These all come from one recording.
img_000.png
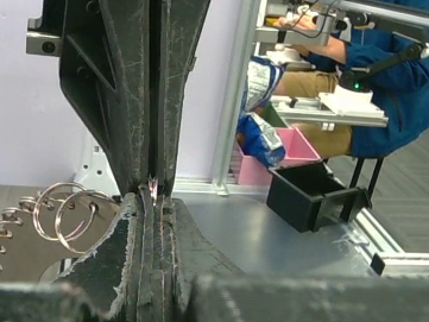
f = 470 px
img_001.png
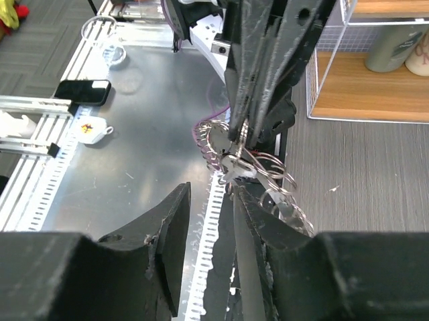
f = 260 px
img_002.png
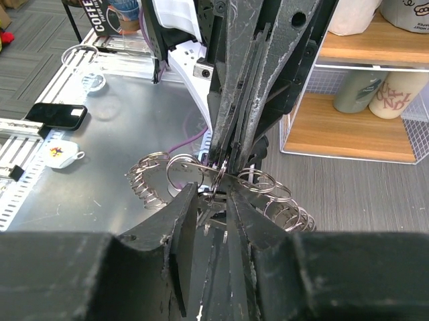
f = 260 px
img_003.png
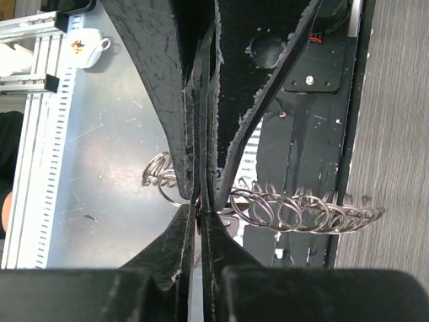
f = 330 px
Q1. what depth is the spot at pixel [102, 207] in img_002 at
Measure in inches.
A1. 20.8in

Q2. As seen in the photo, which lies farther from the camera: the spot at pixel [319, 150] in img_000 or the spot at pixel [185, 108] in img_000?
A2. The spot at pixel [319, 150] in img_000

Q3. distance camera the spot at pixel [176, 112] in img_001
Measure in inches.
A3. 24.3in

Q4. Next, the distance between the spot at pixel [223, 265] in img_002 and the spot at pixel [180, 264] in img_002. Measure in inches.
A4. 16.5in

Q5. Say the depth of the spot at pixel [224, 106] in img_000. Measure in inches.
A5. 36.0in

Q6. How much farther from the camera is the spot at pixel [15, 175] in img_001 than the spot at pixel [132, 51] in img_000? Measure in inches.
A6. 17.2in

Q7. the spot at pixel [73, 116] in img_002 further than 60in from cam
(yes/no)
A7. No

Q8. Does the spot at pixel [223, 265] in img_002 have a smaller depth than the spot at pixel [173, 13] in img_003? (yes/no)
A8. No

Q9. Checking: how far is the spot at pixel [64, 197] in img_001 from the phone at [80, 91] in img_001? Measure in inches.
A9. 10.7in

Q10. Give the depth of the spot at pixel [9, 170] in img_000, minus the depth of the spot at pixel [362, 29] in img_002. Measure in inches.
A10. 17.6in

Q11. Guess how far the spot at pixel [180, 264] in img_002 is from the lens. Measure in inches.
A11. 3.2in

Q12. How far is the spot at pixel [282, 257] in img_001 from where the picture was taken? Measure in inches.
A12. 1.8in

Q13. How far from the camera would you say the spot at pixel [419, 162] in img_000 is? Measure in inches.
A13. 138.4in

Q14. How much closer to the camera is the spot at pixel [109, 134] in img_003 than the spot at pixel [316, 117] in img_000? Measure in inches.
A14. 35.3in

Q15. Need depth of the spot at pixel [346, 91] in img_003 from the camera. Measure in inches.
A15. 15.7in

